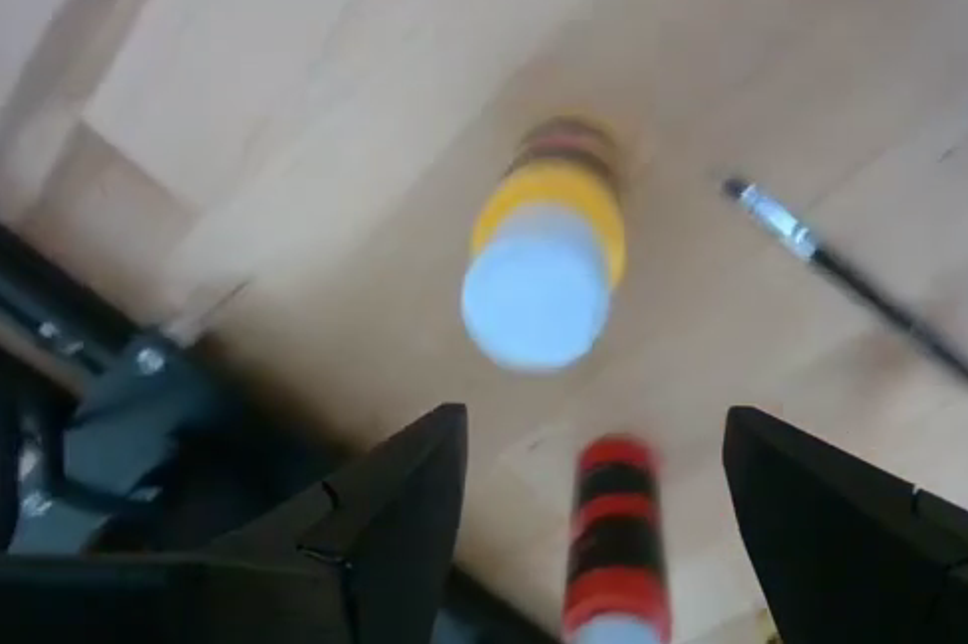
Prompt: Say the depth of the white cap at column 535, row 285. I need it in centimetres. A rough figure will do. Say it as you would aloud.
Response: twelve centimetres

Prompt: Would a ruler show the white cap at column 535, row 285 as wider than 6 centimetres?
Response: no

